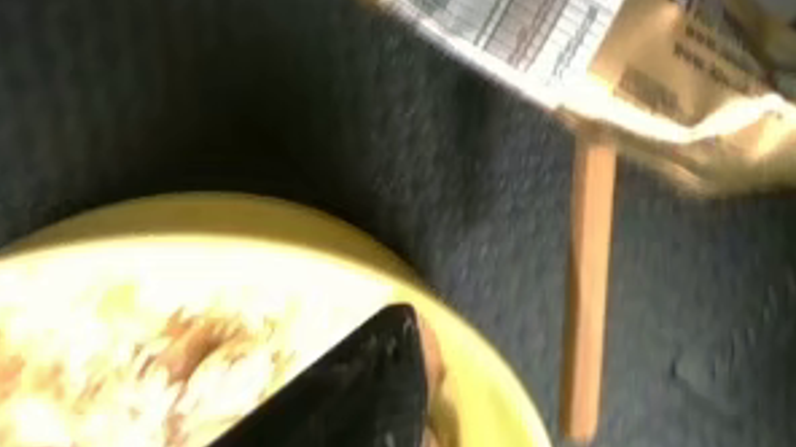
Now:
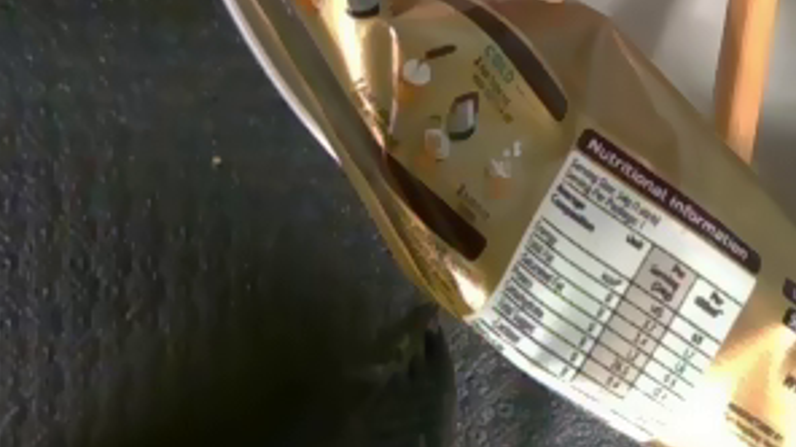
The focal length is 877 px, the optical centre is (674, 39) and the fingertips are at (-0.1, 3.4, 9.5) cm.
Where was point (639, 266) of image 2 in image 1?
out of view
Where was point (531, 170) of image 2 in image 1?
out of view
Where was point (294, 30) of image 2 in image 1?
out of view
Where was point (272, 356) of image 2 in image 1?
[227, 106]
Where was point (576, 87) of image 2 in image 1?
out of view
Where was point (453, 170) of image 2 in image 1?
out of view
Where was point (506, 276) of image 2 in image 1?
out of view
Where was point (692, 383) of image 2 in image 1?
[592, 48]
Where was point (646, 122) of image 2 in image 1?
out of view
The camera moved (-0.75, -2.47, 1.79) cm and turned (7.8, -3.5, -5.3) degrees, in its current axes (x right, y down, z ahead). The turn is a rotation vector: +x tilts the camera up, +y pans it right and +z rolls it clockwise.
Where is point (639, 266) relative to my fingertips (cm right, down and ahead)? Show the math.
Match in image 1: out of view, so can't triangulate
Depth by eye ≈ 10.5 cm
Right of the camera = (x − centre x) × depth / focal length = (639 − 674) × 10.5 / 877 = -0.4 cm
Down from the camera = (y − centre y) × depth / focal length = (266 − 39) × 10.5 / 877 = 2.7 cm
Offset = (right, down, depth) − fingertips = (-0.4, 2.7, 10.5) − (-0.1, 3.4, 9.5) = (-0.3, -0.7, 1.0) cm
Between the fingers? maybe
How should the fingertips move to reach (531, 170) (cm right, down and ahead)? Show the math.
Match in image 1: out of view, so can't triangulate
Depth by eye ≈ 10.0 cm
Right of the camera = (x − centre x) × depth / focal length = (531 − 674) × 10.0 / 877 = -1.6 cm
Down from the camera = (y − centre y) × depth / focal length = (170 − 39) × 10.0 / 877 = 1.5 cm
Offset = (right, down, depth) − fingertips = (-1.6, 1.5, 10.0) − (-0.1, 3.4, 9.5) = (-1.5, -1.9, 0.5) cm
Between the fingers? maybe
